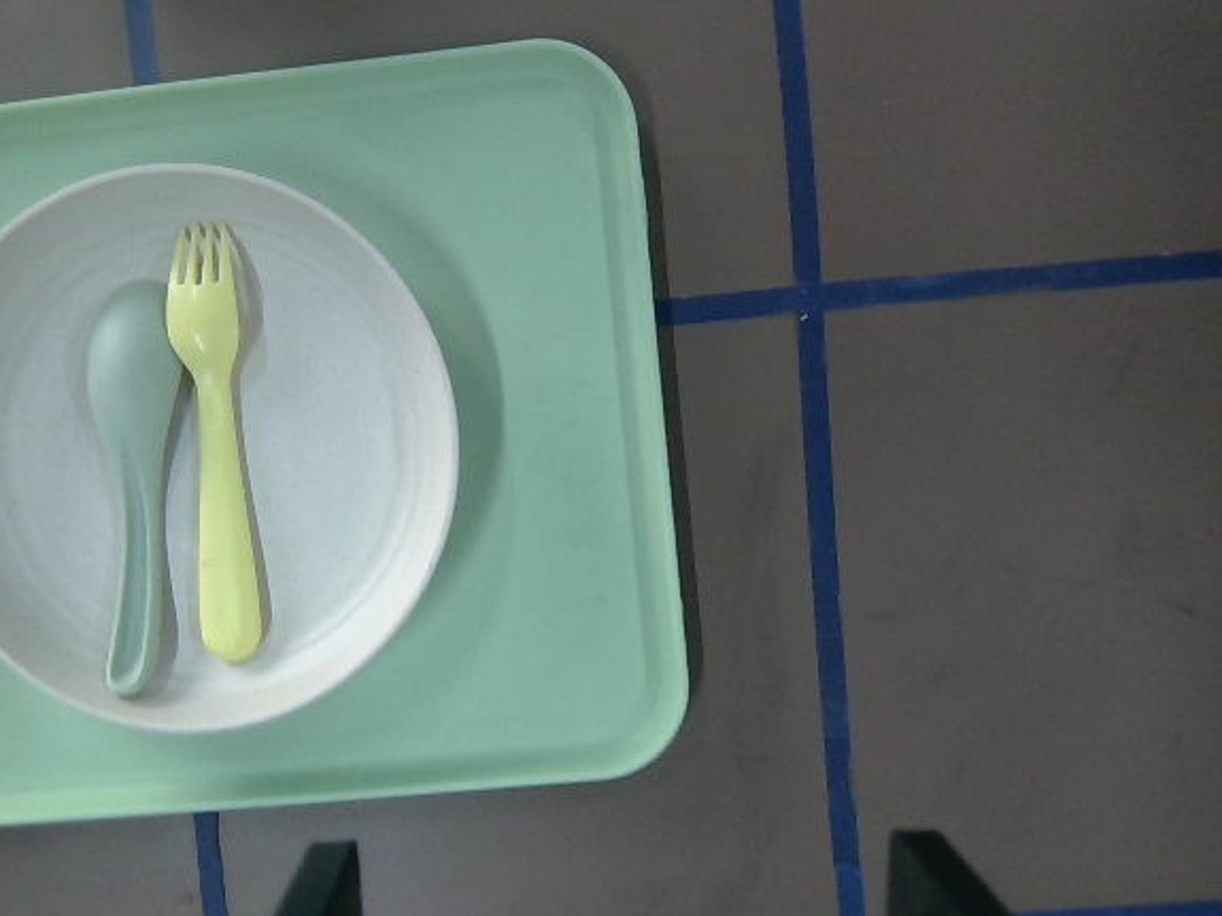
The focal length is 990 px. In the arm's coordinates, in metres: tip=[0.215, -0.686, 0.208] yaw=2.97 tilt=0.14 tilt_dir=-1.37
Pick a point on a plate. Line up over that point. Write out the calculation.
Plate: pixel (345, 392)
Spot straight below the gripper: (614, 683)
Gap right in the image ≈ -0.097 m
Gap up in the image ≈ 0.111 m
Image right, in the arm's axes = (cos(yaw), sin(yaw)) = (cos(2.97), sin(2.97)) = (-0.985, 0.171)
Image up, in the arm's axes = (-sin(yaw), cos(yaw)) = (-0.171, -0.985)
Move = gap right × image right + gap up × image up = -0.097 × (-0.985, 0.171) + 0.111 × (-0.171, -0.985) = (0.077, -0.126) m
Target = tip + move = (0.215, -0.686) + (0.077, -0.126) = (0.292, -0.812) m
Distance to move = √(0.077² + (-0.126)²) = 0.148 m
Lined up already (within 0.02 m)? 0.148 ≥ 0.02, so no
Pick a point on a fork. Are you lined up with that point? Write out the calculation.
Fork: pixel (198, 307)
Spot straight below the gripper: (614, 683)
Gap right in the image ≈ -0.146 m
Gap up in the image ≈ 0.141 m
Image right, in the arm's axes = (cos(yaw), sin(yaw)) = (cos(2.97), sin(2.97)) = (-0.985, 0.171)
Image up, in the arm's axes = (-sin(yaw), cos(yaw)) = (-0.171, -0.985)
Move = gap right × image right + gap up × image up = -0.146 × (-0.985, 0.171) + 0.141 × (-0.171, -0.985) = (0.120, -0.164) m
Target = tip + move = (0.215, -0.686) + (0.120, -0.164) = (0.335, -0.850) m
Distance to move = √(0.120² + (-0.164)²) = 0.203 m
Lined up (within 0.02 m)? 0.203 ≥ 0.02, so no
